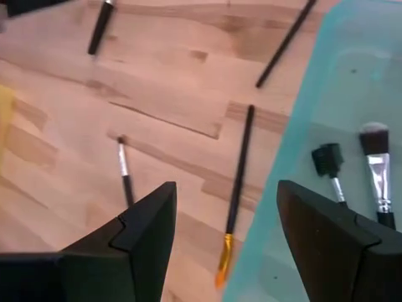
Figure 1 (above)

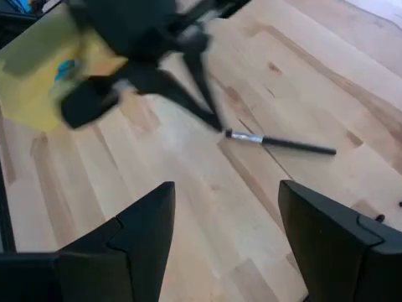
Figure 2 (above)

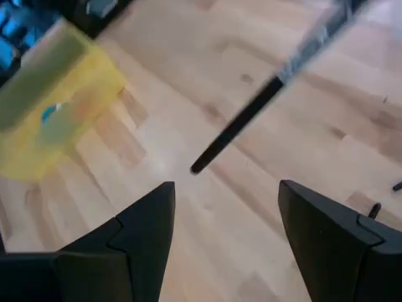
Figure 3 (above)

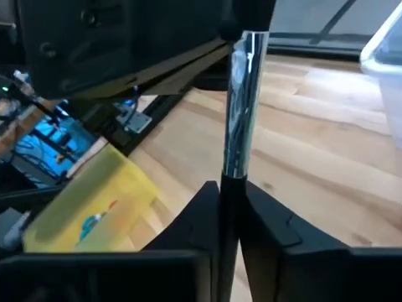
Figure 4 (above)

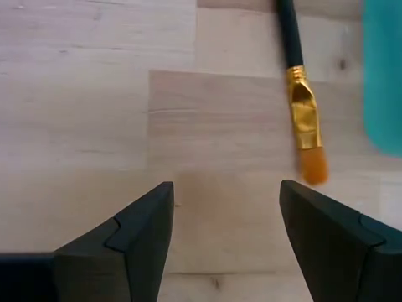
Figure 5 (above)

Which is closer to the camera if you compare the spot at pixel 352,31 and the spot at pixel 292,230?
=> the spot at pixel 292,230
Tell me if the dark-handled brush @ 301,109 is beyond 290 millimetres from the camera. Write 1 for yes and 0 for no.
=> 0
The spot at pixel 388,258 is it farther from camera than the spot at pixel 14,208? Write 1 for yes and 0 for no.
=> 0
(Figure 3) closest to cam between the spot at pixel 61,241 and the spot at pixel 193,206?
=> the spot at pixel 193,206
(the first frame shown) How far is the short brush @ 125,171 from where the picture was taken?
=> 340 millimetres
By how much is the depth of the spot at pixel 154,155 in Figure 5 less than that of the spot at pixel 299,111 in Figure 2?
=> 217 millimetres
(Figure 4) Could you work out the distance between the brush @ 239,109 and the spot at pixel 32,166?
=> 1777 millimetres
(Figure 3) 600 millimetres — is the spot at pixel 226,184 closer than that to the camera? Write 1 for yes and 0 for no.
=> 1
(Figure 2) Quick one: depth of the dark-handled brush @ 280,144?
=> 325 millimetres
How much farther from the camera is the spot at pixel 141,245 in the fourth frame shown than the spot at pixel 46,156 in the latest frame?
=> 363 millimetres
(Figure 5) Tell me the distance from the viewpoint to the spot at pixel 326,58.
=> 132 millimetres
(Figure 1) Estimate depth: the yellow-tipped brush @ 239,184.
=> 273 millimetres
